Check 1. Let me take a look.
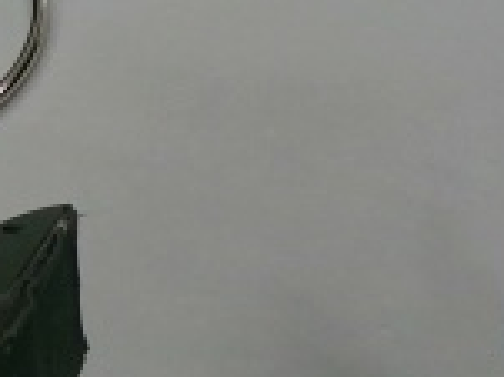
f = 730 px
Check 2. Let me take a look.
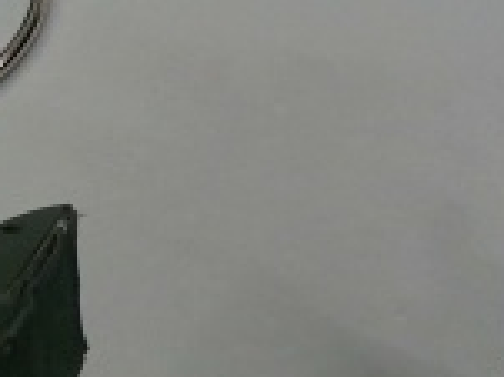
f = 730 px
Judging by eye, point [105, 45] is 16.7 cm from the camera.
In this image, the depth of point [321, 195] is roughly 14.7 cm.
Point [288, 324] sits 13.3 cm from the camera.
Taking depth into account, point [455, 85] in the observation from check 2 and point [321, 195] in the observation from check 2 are 4.2 cm apart.
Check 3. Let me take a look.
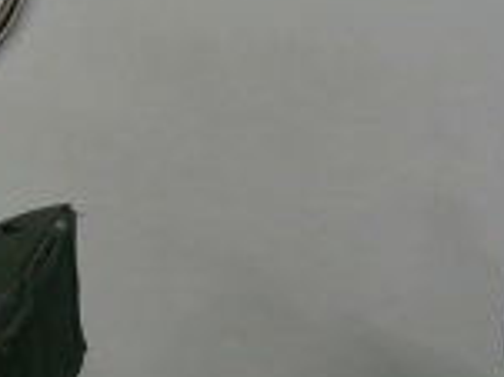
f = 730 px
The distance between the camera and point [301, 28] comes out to 16.4 cm.
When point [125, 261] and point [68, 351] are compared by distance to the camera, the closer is point [68, 351].
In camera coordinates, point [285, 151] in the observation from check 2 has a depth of 15.2 cm.
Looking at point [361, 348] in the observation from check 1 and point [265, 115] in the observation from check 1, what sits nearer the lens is point [361, 348] in the observation from check 1.
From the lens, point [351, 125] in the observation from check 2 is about 15.6 cm away.
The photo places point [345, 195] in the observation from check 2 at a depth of 14.7 cm.
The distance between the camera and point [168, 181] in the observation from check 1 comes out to 15.7 cm.
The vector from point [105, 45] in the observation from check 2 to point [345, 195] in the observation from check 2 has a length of 6.6 cm.
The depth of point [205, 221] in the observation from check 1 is 15.2 cm.
